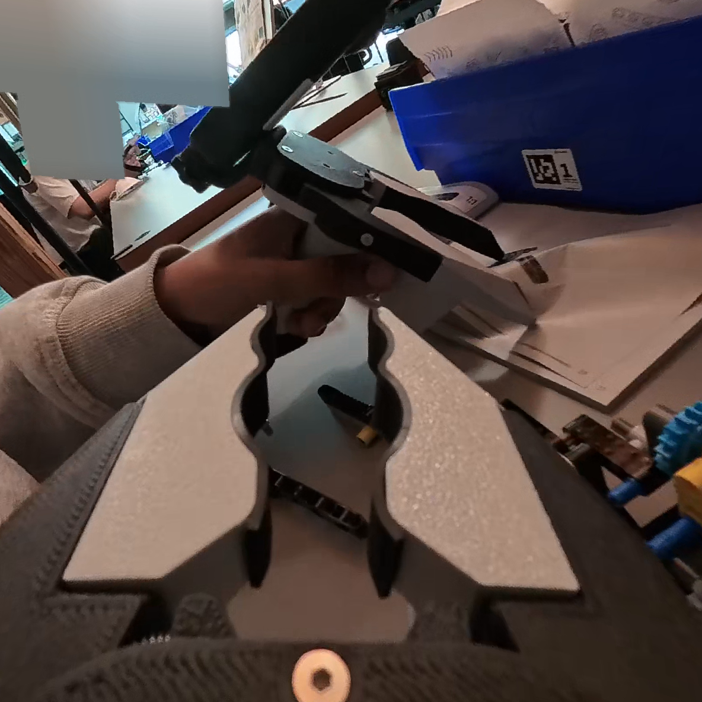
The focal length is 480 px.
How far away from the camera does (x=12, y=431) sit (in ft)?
0.941

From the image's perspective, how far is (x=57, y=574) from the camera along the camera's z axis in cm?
6.1

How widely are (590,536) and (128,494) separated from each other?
7.0 cm

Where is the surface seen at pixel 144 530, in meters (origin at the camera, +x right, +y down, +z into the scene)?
(-0.030, 0.026, 0.068)

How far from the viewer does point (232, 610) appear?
0.209 metres

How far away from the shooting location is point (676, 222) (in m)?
0.256

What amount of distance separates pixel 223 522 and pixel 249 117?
0.654ft

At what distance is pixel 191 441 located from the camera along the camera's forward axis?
0.083 meters

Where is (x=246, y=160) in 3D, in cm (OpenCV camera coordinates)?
(-5.2, -9.2, 22.8)

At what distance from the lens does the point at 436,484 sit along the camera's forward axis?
78 mm

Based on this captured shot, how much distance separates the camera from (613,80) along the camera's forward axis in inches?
9.55

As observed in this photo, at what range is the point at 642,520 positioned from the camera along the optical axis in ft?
0.545

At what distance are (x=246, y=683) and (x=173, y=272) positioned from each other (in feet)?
0.791

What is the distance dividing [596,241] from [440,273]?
0.103m

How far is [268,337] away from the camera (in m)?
0.124

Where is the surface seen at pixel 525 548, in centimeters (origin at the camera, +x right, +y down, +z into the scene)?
(2.4, 2.8, 6.9)
